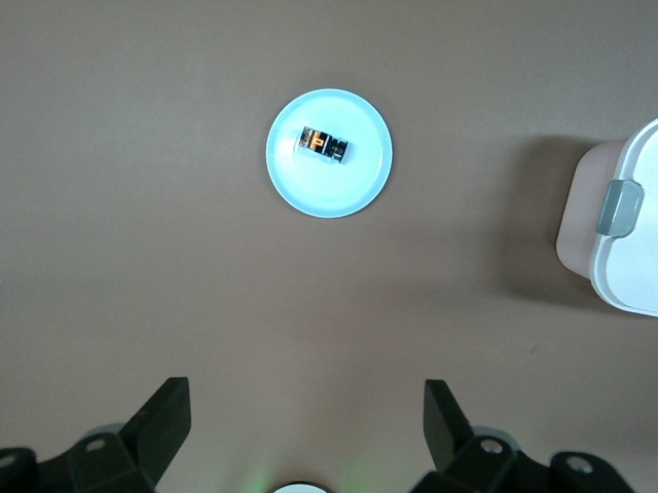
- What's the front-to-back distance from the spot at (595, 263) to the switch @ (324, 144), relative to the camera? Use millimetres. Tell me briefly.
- It's 87 millimeters deeper.
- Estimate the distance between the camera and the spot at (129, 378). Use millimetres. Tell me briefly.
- Somewhere near 672 millimeters.
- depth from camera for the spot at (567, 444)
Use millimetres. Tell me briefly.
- Its depth is about 684 millimeters.
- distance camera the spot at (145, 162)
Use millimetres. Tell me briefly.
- Approximately 606 millimeters.
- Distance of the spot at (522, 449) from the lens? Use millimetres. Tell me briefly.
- That's 687 millimeters.
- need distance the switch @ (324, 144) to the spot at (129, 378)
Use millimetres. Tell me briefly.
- The distance is about 508 millimeters.
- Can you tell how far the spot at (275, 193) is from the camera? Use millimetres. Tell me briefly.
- The camera is 613 millimeters from the spot at (275, 193).
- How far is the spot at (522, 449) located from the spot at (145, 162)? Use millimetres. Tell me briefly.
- Approximately 786 millimeters.
